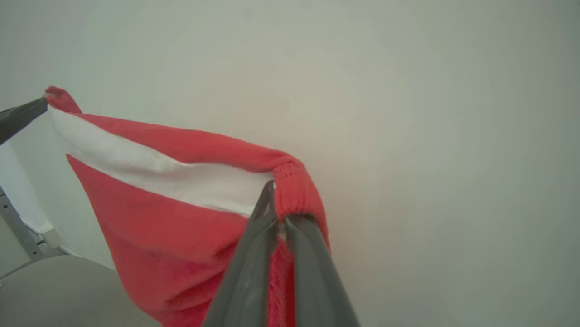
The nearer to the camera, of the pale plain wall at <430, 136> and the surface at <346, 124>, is the pale plain wall at <430, 136>.
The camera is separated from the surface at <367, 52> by 0.244 m.
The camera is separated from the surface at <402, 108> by 0.225 m.
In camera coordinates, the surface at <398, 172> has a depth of 0.248 m.
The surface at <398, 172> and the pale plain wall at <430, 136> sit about 0.048 m from each other.
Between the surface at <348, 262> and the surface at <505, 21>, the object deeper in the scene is the surface at <348, 262>.
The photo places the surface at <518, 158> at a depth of 0.194 m.
